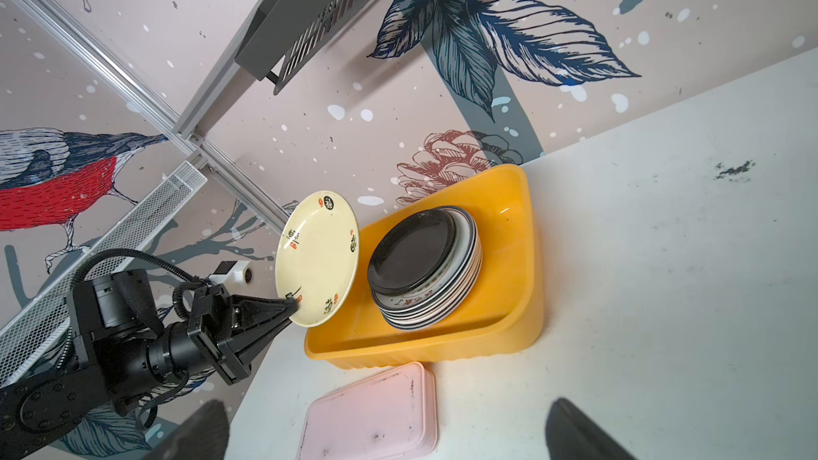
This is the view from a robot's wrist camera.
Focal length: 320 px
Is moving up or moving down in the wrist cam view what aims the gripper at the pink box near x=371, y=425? down
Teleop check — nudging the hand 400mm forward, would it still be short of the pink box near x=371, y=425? no
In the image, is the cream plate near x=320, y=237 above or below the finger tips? above
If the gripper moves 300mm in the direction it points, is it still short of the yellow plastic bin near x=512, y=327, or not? no
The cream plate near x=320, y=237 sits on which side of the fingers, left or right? left
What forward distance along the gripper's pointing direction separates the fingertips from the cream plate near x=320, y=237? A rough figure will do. ~293mm
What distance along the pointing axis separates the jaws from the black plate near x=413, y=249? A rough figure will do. ~352mm
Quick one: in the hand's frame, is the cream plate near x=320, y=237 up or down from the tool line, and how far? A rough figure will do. down by 101mm
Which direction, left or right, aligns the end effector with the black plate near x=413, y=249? right
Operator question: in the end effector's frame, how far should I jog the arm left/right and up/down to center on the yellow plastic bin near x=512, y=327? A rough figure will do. right by 116mm, down by 119mm
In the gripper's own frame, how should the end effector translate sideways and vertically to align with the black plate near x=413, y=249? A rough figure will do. right by 42mm, down by 152mm
